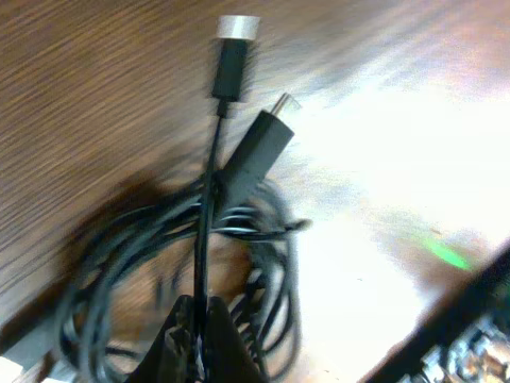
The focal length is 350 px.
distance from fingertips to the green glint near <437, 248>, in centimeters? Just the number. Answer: 29.2
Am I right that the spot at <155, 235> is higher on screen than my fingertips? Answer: yes
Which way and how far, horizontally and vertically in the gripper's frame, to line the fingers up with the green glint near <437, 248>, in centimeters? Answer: 20.3 right / 10.6 down
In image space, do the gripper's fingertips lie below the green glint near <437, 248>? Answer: yes
